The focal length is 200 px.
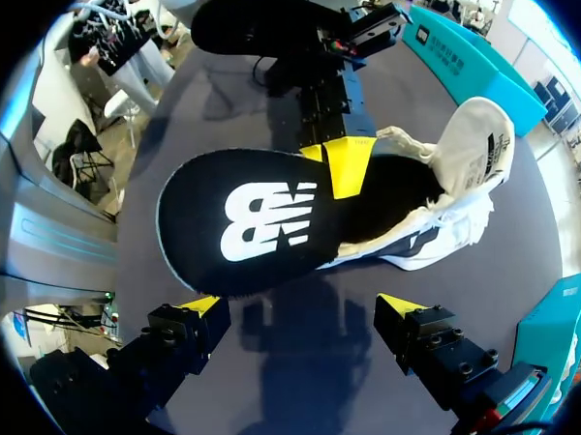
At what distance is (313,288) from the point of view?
199mm

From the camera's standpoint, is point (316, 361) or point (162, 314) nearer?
point (162, 314)

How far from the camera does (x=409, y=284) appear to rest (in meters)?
0.189

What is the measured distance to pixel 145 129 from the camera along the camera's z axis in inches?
12.11

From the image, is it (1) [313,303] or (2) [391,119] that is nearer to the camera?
(1) [313,303]

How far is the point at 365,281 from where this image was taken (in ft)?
0.643

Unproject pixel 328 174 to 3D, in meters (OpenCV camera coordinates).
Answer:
(0.022, -0.025, 0.114)

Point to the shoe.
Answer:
(463,178)

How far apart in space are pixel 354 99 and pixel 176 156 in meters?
0.276

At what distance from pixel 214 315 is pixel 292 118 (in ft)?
0.877

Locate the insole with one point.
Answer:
[242,227]

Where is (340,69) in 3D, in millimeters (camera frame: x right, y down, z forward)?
(27, -86, 92)

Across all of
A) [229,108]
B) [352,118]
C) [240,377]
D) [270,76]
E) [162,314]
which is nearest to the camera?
[162,314]

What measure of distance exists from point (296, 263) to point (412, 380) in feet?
0.734

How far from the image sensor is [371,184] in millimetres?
130

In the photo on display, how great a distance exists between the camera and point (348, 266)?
0.203 metres

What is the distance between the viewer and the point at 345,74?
92 mm

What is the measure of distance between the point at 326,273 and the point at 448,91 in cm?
46.4

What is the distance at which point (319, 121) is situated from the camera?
4.43 inches
